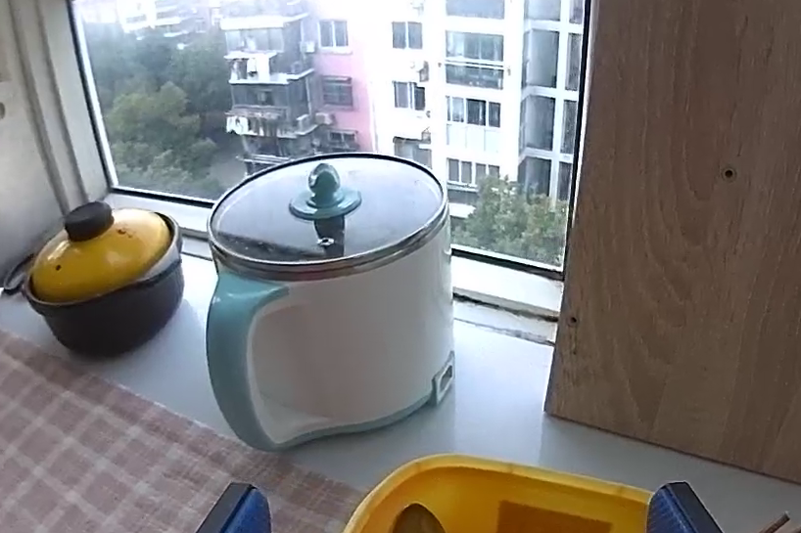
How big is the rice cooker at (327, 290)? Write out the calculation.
Physical size: about 19.1 cm
Endpoints: (324, 157), (332, 434)
Apparent size = sqrt((332 - 324)^2 + (434 - 157)^2) = 277 px
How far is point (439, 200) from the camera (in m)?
0.399
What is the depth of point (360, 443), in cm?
42.9
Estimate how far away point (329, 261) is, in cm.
34.1
